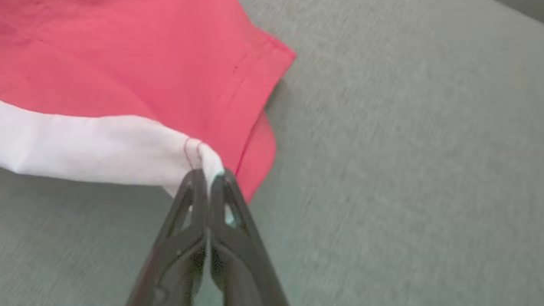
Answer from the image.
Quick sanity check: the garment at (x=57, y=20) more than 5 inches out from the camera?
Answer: yes
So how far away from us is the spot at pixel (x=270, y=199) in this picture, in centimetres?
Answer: around 20.2 centimetres
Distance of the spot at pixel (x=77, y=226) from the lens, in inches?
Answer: around 6.7 inches
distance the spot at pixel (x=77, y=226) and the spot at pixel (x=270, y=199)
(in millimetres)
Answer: around 99 millimetres
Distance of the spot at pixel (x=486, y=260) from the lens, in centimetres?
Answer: around 22.3 centimetres
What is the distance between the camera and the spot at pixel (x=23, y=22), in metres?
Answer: around 0.186 metres
